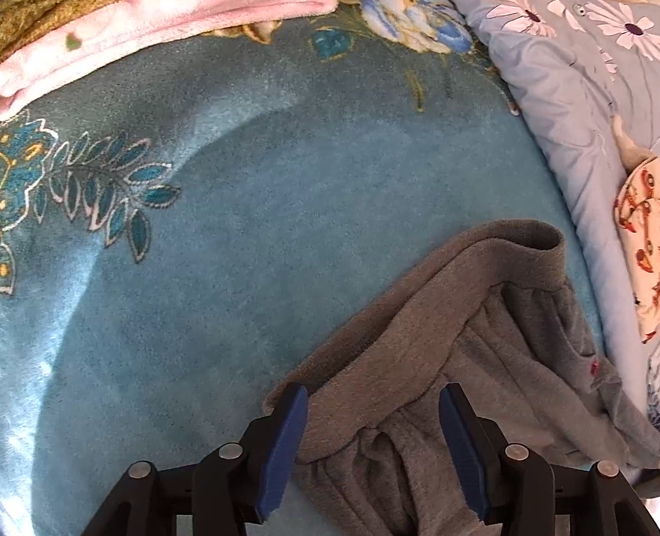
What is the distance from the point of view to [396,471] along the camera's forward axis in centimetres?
15.4

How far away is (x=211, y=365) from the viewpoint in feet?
0.51

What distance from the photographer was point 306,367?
0.17m

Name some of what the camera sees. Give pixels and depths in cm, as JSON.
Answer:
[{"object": "daisy-print duvet", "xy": [573, 73], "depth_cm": 28.3}, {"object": "teal floral bedspread", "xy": [207, 250], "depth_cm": 16.6}, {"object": "small red tag", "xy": [595, 367], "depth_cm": 21.5}]

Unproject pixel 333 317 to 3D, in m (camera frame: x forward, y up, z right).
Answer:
(0.187, -0.029, 0.002)

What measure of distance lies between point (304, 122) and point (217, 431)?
0.20 meters

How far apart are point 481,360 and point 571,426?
156 millimetres

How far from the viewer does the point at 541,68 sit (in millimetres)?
261

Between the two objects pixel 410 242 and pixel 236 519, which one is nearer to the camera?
pixel 236 519

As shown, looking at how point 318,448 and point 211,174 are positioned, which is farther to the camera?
point 211,174

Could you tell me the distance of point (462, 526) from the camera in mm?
149

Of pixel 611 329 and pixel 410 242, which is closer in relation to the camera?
pixel 410 242

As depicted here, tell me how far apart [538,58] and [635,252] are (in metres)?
0.27

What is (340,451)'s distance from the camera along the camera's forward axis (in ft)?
0.52

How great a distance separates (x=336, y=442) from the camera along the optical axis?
15.6 centimetres

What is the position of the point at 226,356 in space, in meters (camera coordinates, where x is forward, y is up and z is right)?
(0.159, -0.045, -0.056)

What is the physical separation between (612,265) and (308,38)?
0.41 metres

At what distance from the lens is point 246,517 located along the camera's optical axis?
0.06 m
